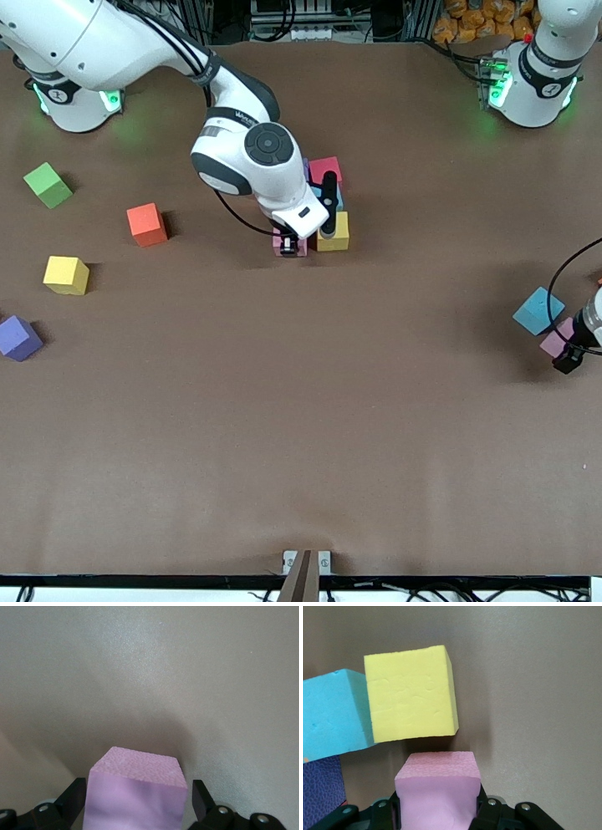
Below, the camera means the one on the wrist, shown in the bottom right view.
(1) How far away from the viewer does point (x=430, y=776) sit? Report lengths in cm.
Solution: It's 11.9 cm away.
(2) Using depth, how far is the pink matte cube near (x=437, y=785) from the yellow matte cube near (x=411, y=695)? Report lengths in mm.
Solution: Approximately 64 mm.
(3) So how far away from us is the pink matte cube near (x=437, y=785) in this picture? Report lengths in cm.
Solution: The camera is 11.9 cm from the pink matte cube near (x=437, y=785).
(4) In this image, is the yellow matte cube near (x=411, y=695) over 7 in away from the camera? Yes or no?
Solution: no
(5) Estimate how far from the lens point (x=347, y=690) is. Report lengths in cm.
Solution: The camera is 13.1 cm from point (x=347, y=690).
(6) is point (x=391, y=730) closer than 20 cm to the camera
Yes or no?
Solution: yes
